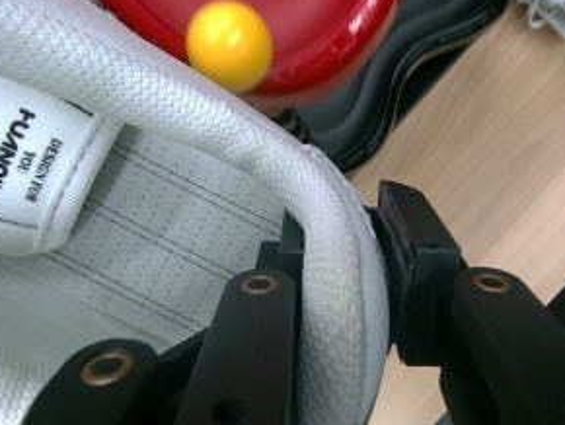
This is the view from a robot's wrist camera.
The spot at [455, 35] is 0.109 m above the table.
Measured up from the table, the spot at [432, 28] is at 0.109 m.
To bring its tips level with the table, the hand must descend 0.371 m.
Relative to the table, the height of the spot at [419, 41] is 0.110 m.
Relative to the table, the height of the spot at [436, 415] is 0.000 m.
